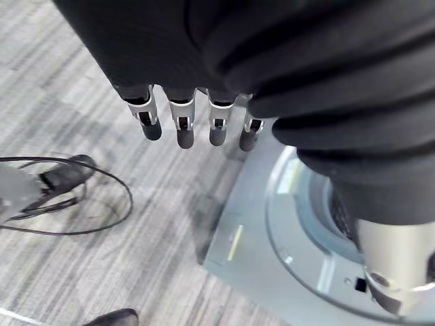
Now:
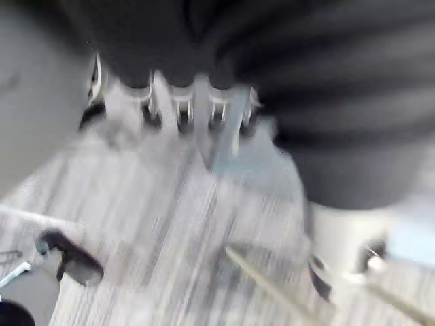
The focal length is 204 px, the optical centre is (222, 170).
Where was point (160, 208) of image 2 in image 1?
[146, 297]
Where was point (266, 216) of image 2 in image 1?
[257, 305]
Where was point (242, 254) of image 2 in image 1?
out of view
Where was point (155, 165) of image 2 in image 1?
[149, 248]
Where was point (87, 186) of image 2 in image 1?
[71, 271]
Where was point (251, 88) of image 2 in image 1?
on the gripper
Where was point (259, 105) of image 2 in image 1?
on the gripper
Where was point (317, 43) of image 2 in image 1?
on the gripper
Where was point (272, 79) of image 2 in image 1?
on the gripper
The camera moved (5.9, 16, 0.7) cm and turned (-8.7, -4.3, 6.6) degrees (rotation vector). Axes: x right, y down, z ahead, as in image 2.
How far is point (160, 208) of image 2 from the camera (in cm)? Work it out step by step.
Match in image 1: (146, 297)
Lens distortion: small
Without the rotation = (146, 297) rotated by (8.7, 4.3, -6.6) degrees = (180, 261)
Parallax in y = 261 - 208 = 53 px
Pixels from centre = 261 - 170 = 91 px
Depth = (focal length * move down - pixels from centre * move ahead) / parallax = (204 * 16 - 91 * 0.7) / 53 = (3264 - 63.7) / 53 = 3200.3 / 53 = 60.4 cm
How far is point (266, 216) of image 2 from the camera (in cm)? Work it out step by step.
Match in image 1: (257, 305)
Lens distortion: small
Without the rotation = (257, 305) rotated by (8.7, 4.3, -6.6) degrees = (282, 261)
Parallax in y = 261 - 216 = 45 px
Pixels from centre = 261 - 170 = 91 px
Depth = (focal length * move down - pixels from centre * move ahead) / parallax = (204 * 16 - 91 * 0.7) / 45 = (3264 - 63.7) / 45 = 3200.3 / 45 = 71.1 cm
